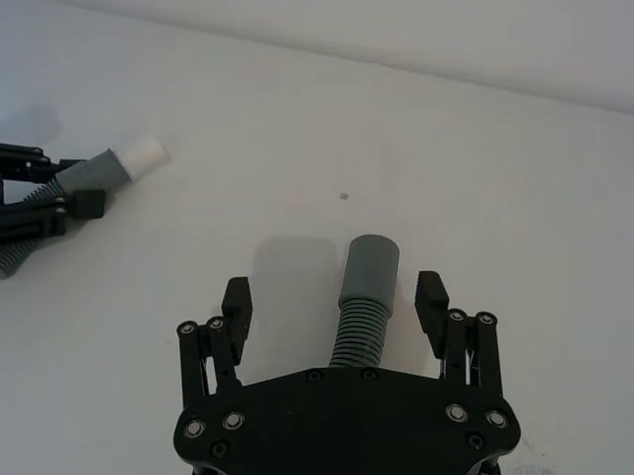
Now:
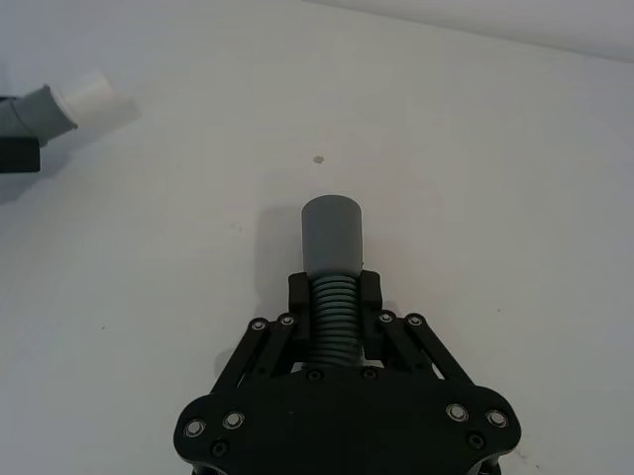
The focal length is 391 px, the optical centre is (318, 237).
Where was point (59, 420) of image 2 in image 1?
[131, 423]
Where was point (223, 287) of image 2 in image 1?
[264, 310]
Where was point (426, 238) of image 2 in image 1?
[436, 267]
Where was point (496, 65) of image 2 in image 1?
[491, 115]
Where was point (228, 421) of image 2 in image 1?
on the gripper
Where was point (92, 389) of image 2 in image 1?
[157, 397]
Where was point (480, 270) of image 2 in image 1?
[484, 294]
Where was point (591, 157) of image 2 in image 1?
[576, 196]
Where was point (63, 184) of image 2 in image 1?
[121, 221]
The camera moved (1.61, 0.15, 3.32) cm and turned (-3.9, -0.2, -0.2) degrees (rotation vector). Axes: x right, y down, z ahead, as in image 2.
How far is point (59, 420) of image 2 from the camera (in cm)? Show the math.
In image 1: (131, 423)
Lens distortion: small
Corrected for the turn = (131, 423) rotated by (3.9, 0.2, 0.2) degrees = (137, 390)
Parallax in x = 137 − 59 = 78 px
Pixels from centre = 137 − 318 = -181 px
Depth = (focal length × move right − pixels from centre × move ahead) / parallax = (391 × 1.61 − (-181) × 3.32) / 78 = (629.51 − (-600.92)) / 78 = 1230.43 / 78 = 15.8 cm
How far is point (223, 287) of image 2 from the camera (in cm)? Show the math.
In image 1: (264, 310)
Lens distortion: small
Corrected for the turn = (264, 310) rotated by (3.9, 0.2, 0.2) degrees = (266, 283)
Parallax in x = 266 − 223 = 43 px
Pixels from centre = 266 − 318 = -52 px
Depth = (focal length × move right − pixels from centre × move ahead) / parallax = (391 × 1.61 − (-52) × 3.32) / 43 = (629.51 − (-172.64)) / 43 = 802.15 / 43 = 18.7 cm
